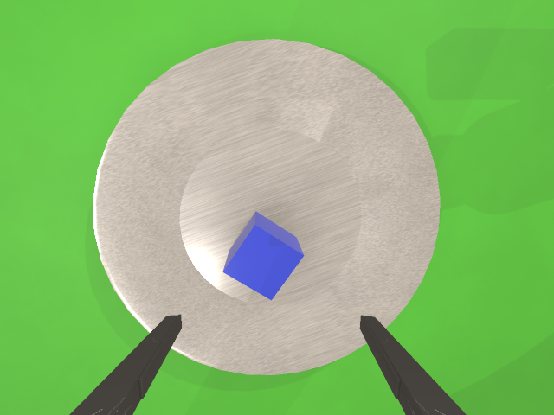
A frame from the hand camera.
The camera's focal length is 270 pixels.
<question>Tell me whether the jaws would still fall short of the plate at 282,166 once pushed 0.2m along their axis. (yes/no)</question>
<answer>no</answer>
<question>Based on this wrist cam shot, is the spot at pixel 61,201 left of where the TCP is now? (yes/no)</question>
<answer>yes</answer>
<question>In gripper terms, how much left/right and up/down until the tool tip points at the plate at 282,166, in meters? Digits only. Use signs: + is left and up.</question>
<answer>(-0.008, 0.061)</answer>
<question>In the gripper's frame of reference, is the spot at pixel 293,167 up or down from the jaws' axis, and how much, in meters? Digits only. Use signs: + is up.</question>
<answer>0.061</answer>
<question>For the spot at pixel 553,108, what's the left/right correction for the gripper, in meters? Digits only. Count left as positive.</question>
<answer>-0.215</answer>
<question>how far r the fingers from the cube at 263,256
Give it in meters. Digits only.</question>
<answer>0.063</answer>
